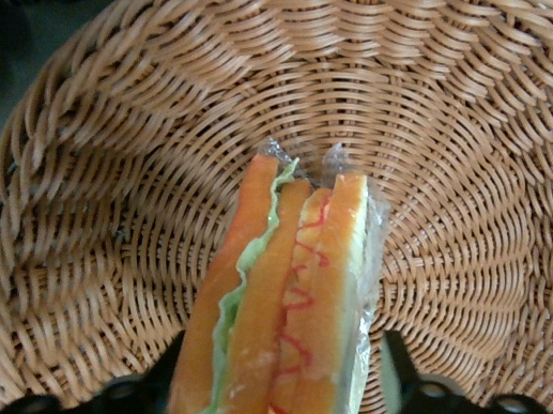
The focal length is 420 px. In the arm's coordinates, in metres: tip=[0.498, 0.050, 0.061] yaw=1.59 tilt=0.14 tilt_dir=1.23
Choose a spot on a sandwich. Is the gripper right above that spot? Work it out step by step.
Sandwich: at (283, 401)
Where the gripper would land: (286, 298)
Offset right in the picture: about -0.006 m
Offset up in the picture: about 0.022 m (measured parallel to the ground, though from here the point appears below the landing spot)
Picture right, in the arm's axes = (cos(yaw), sin(yaw)) = (cos(1.59), sin(1.59)) = (-0.019, 1.000)
Picture up, in the arm's axes = (-sin(yaw), cos(yaw)) = (-1.000, -0.019)
Move = offset right * picture right + offset up * picture up = -0.006 * (-0.019, 1.000) + 0.022 * (-1.000, -0.019) = (-0.022, -0.006) m
New position = tip + move = (0.498, 0.050) + (-0.022, -0.006) = (0.476, 0.044) m
Distance to move = sqrt((-0.022)^2 + (-0.006)^2) = 0.023 m
Lined up (within 0.02 m)? 0.023 >= 0.02, so no
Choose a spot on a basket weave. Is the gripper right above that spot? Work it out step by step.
Basket weave: at (492, 166)
Where the gripper would land: (286, 298)
Offset right in the picture: about 0.105 m
Offset up in the picture: about 0.064 m
Picture right, in the arm's axes = (cos(yaw), sin(yaw)) = (cos(1.59), sin(1.59)) = (-0.019, 1.000)
Picture up, in the arm's axes = (-sin(yaw), cos(yaw)) = (-1.000, -0.019)
Move = offset right * picture right + offset up * picture up = 0.105 * (-0.019, 1.000) + 0.064 * (-1.000, -0.019) = (-0.066, 0.104) m
New position = tip + move = (0.498, 0.050) + (-0.066, 0.104) = (0.432, 0.154) m
Distance to move = sqrt((-0.066)^2 + 0.104^2) = 0.123 m
Lined up (within 0.02 m)? 0.123 >= 0.02, so no
